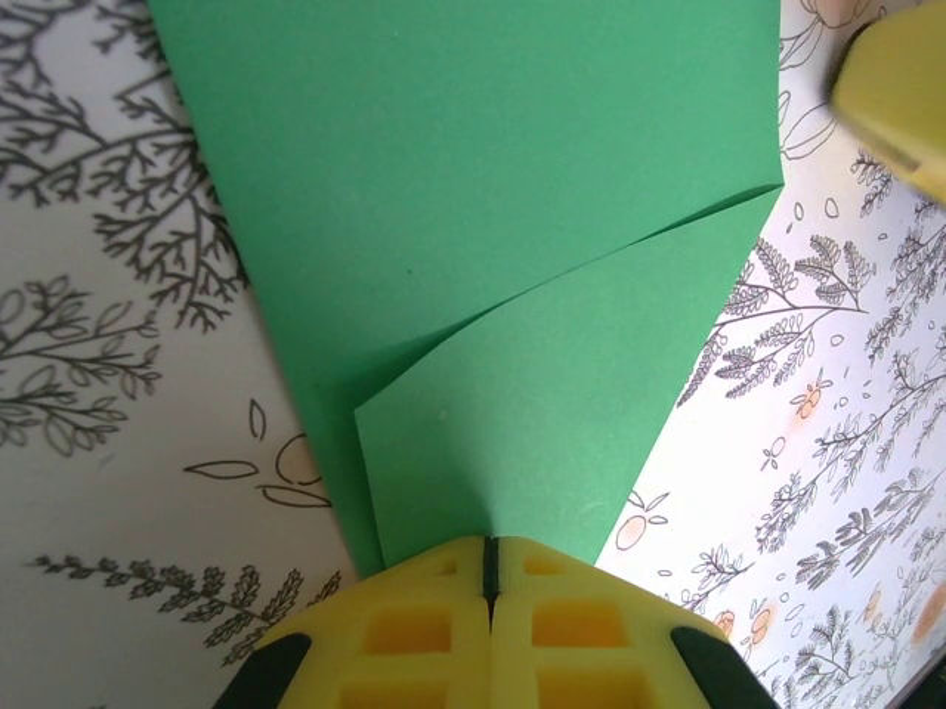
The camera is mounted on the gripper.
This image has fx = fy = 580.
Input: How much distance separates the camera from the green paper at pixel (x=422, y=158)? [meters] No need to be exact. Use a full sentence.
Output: The green paper at pixel (x=422, y=158) lies at roughly 0.07 m from the camera.
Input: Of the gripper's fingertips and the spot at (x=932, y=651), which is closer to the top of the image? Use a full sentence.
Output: The gripper's fingertips are nearer the top of the image than the spot at (x=932, y=651).
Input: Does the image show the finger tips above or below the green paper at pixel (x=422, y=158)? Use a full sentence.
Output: The finger tips appear below the green paper at pixel (x=422, y=158) in the image.
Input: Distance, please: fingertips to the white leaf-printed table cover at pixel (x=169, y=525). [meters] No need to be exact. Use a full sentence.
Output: The straight-line distance between the gripper tips and the white leaf-printed table cover is 0.05 m.
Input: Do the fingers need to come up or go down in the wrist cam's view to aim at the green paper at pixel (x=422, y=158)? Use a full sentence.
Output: Judging by the wrist camera, the tool tip reaches alignment with the green paper at pixel (x=422, y=158) by moving up.
